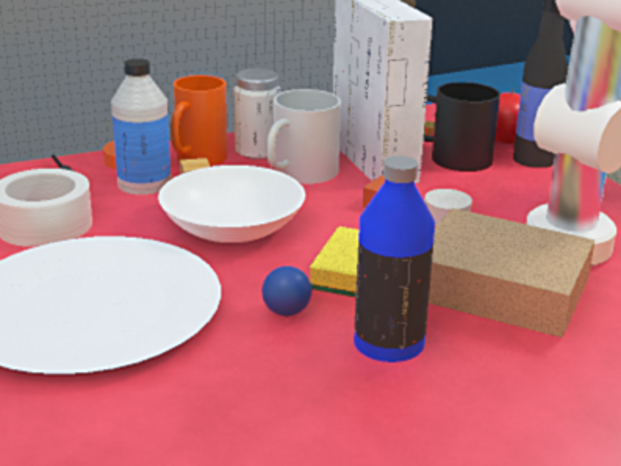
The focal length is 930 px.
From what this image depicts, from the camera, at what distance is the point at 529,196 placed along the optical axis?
3.896 ft

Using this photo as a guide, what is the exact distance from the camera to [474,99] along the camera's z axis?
1288 millimetres

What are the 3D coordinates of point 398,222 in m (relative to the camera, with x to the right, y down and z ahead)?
(0.076, -0.009, 0.800)

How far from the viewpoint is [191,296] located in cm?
93.7

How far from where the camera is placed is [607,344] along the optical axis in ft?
2.910

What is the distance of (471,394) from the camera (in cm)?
81.6

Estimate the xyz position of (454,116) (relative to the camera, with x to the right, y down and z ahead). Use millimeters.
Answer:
(191, -155, 1223)

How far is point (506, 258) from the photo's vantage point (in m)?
0.935

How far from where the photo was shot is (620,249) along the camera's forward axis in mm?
1061

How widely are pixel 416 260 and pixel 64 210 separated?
43.0 cm

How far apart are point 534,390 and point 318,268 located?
0.256 metres

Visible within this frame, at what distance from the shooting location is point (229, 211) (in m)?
1.123

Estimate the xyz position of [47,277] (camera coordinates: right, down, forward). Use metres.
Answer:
(-0.268, 0.045, 0.978)

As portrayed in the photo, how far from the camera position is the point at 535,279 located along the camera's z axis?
89.9cm

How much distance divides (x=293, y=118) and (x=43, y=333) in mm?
433
